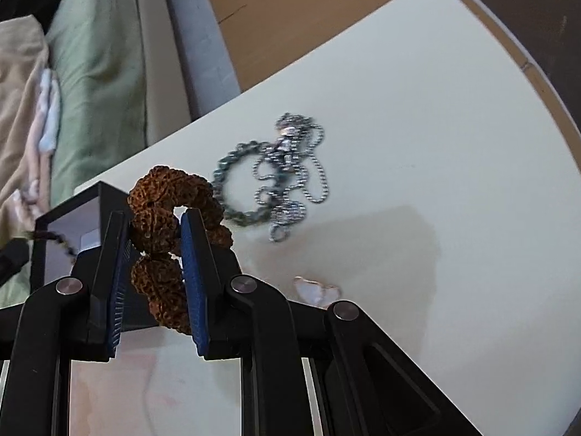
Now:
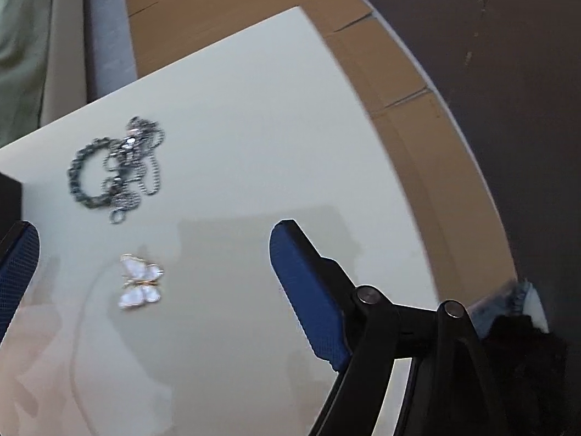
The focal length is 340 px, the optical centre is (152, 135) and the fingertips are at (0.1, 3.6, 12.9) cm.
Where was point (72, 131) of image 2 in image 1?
[206, 139]
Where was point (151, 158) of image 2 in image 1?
[313, 159]
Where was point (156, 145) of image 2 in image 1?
[316, 144]
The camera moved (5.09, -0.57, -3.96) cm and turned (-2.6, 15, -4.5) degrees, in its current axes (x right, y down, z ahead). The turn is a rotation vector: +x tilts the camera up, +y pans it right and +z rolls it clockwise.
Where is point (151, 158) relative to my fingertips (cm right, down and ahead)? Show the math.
Match in image 1: (313, 159)
Lens distortion: too large to triangulate
Depth ≈ 27.5 cm
Right of the camera = (x - centre x) · depth / focal length = (151 - 152) · 27.5 / 340 = -0.1 cm
Down from the camera = (y - centre y) · depth / focal length = (158 - 135) · 27.5 / 340 = 1.9 cm
Offset = (right, down, depth) - fingertips = (-0.1, 1.9, 27.5) - (0.1, 3.6, 12.9) = (-0.2, -1.7, 14.6) cm
Between the fingers? no
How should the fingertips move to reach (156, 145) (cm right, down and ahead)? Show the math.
Match in image 1: (316, 144)
Lens distortion: too large to triangulate
Depth ≈ 27.8 cm
Right of the camera = (x - centre x) · depth / focal length = (156 - 152) · 27.8 / 340 = 0.3 cm
Down from the camera = (y - centre y) · depth / focal length = (145 - 135) · 27.8 / 340 = 0.8 cm
Offset = (right, down, depth) - fingertips = (0.3, 0.8, 27.8) - (0.1, 3.6, 12.9) = (0.2, -2.8, 14.9) cm
Between the fingers? no
